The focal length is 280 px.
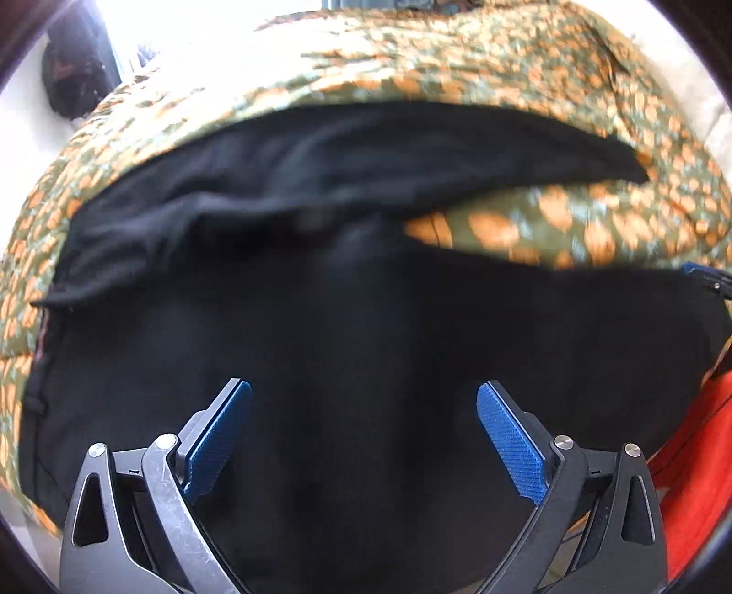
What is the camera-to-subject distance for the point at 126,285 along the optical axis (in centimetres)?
14.3

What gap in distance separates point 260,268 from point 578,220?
28.2 cm

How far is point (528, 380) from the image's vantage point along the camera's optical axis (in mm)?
140

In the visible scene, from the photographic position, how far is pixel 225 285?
5.85 inches

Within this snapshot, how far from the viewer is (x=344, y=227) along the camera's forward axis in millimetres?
165

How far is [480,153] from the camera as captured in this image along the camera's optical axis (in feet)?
0.802

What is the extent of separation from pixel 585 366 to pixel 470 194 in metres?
0.159

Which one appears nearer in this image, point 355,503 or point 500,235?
point 355,503

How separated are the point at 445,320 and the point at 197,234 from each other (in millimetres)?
155

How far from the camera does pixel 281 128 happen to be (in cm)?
24.9

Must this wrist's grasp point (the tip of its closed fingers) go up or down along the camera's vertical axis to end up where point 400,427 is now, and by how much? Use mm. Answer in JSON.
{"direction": "down", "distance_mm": 25}

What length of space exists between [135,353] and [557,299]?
0.916 feet

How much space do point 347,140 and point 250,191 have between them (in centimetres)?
10.3

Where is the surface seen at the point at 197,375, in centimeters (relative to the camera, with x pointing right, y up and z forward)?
(-8.8, -3.9, 12.8)

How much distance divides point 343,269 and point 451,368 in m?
0.078

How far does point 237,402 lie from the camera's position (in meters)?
0.093

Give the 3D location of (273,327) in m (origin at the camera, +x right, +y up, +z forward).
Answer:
(-0.046, -0.013, 0.142)

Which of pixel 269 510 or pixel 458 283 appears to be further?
pixel 458 283

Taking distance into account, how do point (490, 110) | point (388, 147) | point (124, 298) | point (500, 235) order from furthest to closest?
point (490, 110) → point (388, 147) → point (500, 235) → point (124, 298)

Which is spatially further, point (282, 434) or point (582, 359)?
point (582, 359)

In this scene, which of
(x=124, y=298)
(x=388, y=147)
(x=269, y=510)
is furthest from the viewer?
(x=388, y=147)

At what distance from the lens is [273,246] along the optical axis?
157 millimetres

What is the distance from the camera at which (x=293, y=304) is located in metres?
0.147

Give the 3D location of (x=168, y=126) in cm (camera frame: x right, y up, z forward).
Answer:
(-28.5, 25.7, 27.8)

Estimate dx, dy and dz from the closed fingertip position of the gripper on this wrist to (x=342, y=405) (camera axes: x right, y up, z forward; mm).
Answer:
(-9, -14, -3)

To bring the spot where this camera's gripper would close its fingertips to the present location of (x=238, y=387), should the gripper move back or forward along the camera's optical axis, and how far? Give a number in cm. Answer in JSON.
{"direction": "back", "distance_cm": 3.4}

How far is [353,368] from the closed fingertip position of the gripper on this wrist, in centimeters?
0.6
